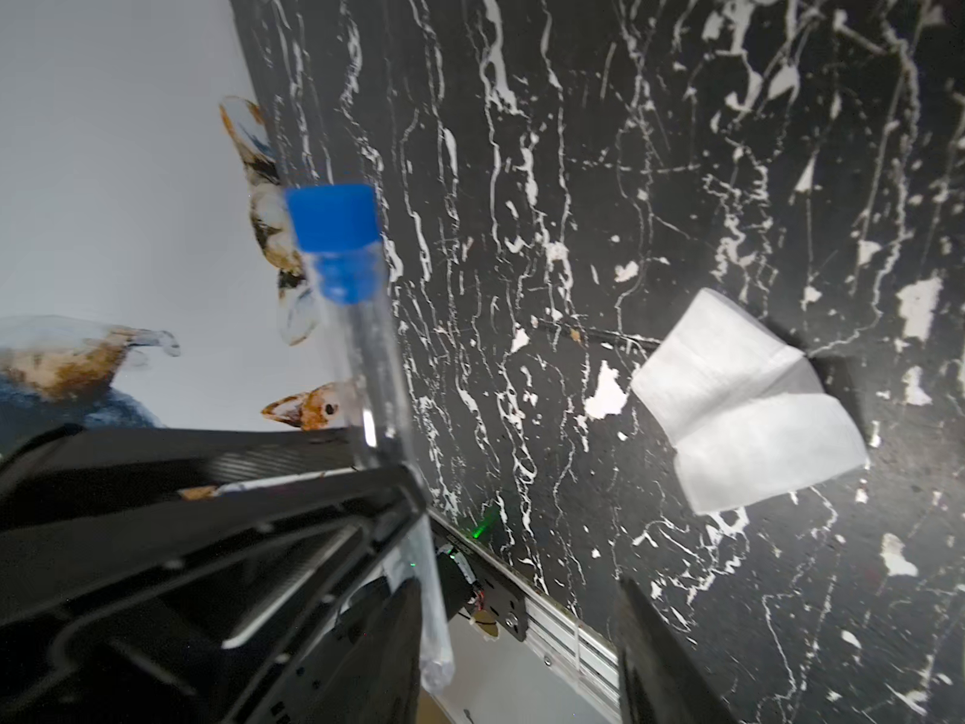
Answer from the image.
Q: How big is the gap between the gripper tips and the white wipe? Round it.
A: 14 cm
